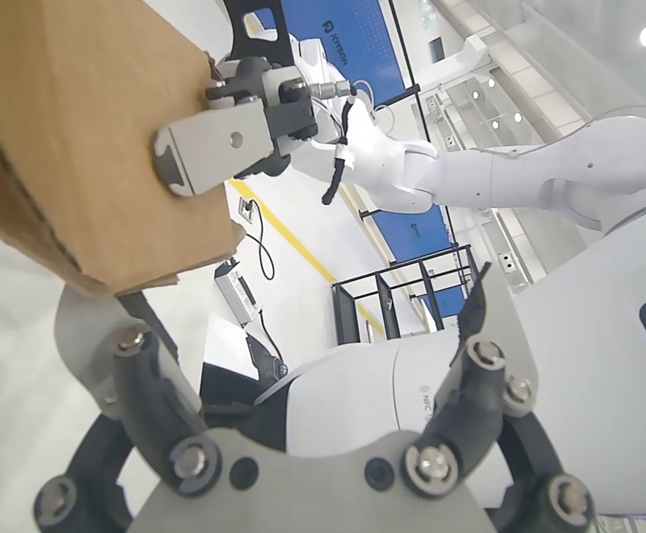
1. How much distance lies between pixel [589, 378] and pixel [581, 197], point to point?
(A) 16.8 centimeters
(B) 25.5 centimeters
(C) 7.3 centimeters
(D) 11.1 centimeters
B
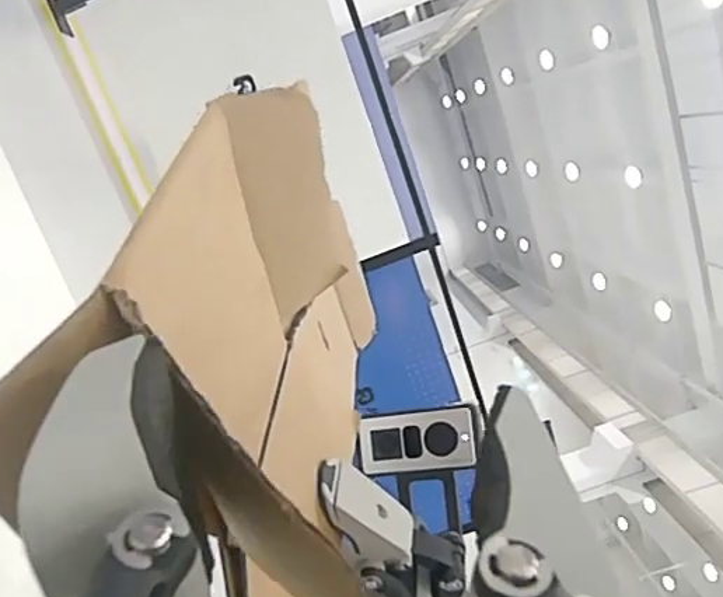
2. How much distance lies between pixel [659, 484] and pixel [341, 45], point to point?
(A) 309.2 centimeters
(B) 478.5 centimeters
B
